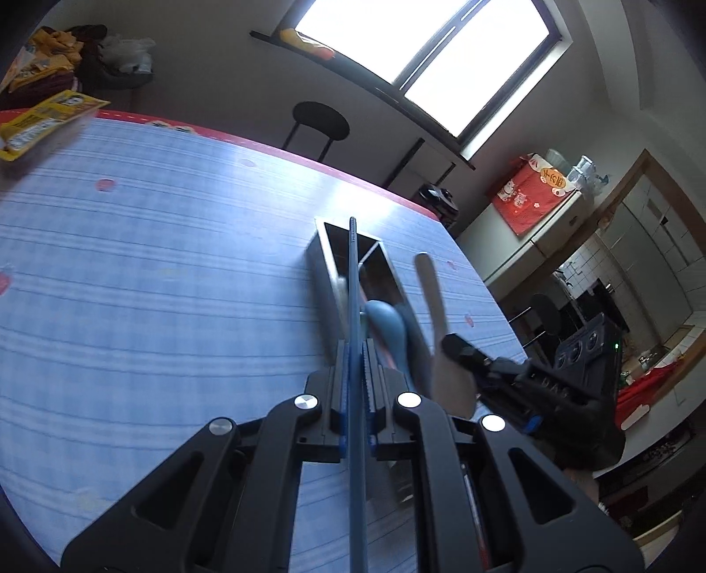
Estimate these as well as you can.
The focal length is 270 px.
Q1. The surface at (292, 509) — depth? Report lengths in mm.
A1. About 47 mm

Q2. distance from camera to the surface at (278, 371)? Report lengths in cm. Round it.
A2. About 20 cm

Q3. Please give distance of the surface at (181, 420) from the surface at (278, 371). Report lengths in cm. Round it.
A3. About 9 cm

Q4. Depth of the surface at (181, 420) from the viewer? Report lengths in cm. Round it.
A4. About 13 cm

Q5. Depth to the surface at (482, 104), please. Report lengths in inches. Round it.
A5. About 54 in

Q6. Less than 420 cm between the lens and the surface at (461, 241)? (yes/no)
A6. Yes

